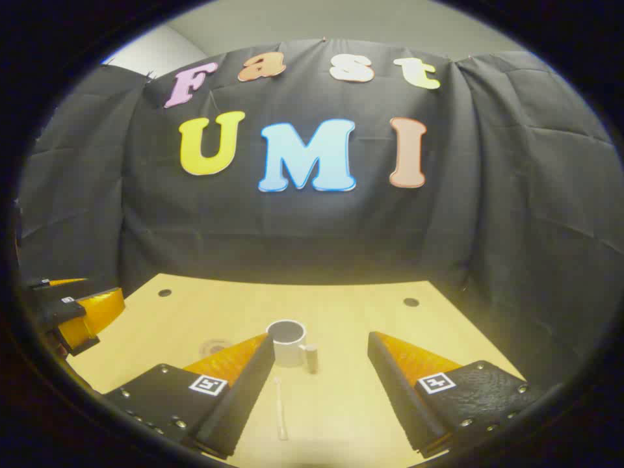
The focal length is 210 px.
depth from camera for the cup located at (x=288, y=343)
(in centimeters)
The depth is 31.9 centimeters.
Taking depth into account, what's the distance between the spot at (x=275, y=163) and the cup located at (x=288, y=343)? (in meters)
They're about 0.667 meters apart.
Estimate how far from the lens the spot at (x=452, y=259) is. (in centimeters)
About 80.0 centimeters.
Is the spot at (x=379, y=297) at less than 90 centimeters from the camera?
yes
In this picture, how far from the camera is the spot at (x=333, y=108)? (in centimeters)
Somewhere near 69.2 centimeters.
